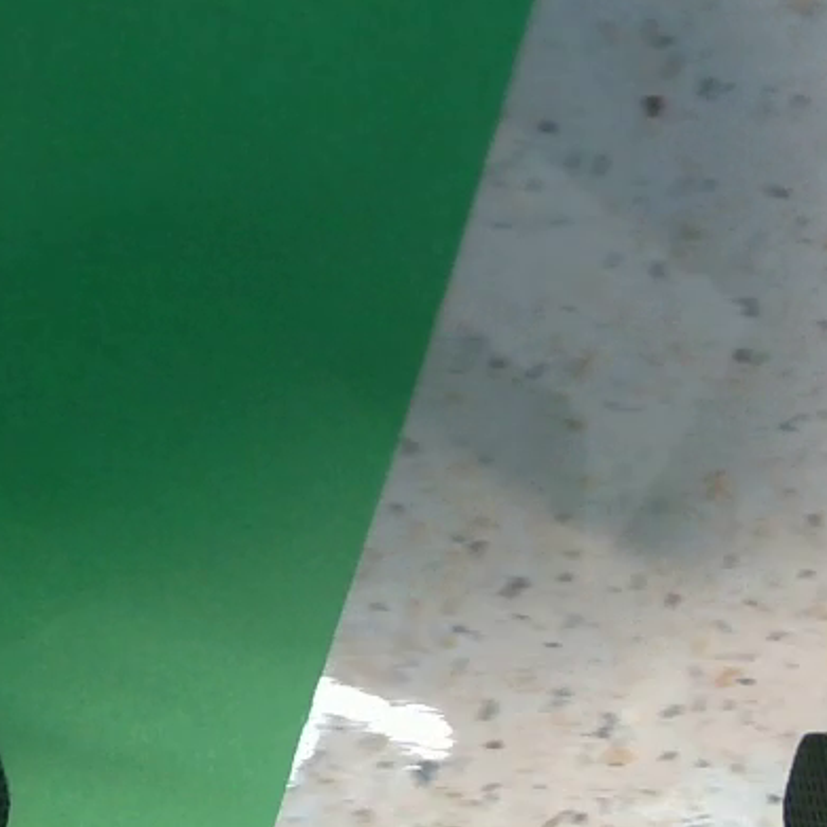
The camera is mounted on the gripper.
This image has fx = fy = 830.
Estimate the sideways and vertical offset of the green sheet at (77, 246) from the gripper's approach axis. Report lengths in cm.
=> Move 2.9 centimetres to the left and 5.7 centimetres up.
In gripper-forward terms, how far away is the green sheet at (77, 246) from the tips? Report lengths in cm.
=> That'd be 0.8 centimetres.
